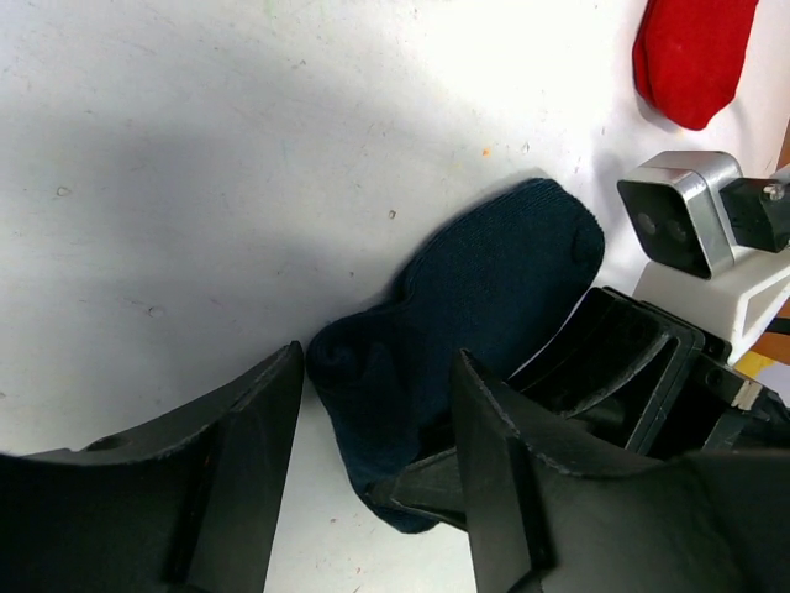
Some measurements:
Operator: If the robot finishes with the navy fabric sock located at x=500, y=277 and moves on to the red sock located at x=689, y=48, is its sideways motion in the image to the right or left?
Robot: right
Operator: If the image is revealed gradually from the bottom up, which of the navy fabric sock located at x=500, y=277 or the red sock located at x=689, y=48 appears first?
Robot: the navy fabric sock
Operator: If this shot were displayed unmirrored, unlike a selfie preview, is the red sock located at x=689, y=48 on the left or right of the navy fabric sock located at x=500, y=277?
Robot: right
